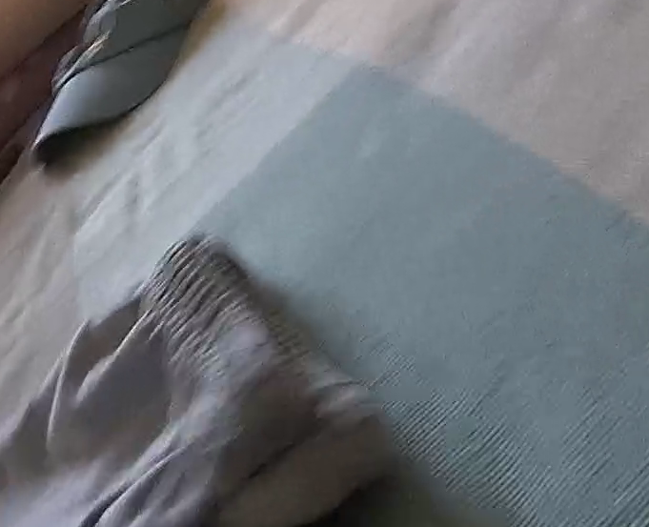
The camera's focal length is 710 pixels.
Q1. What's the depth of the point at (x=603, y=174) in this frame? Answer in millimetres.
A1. 163

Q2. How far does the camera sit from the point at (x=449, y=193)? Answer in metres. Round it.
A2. 0.20

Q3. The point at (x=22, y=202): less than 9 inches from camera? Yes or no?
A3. No.

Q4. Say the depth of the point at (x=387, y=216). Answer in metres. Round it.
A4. 0.21

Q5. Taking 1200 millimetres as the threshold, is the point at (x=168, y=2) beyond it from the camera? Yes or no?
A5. No.

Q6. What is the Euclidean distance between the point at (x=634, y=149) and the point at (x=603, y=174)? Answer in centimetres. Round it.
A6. 1

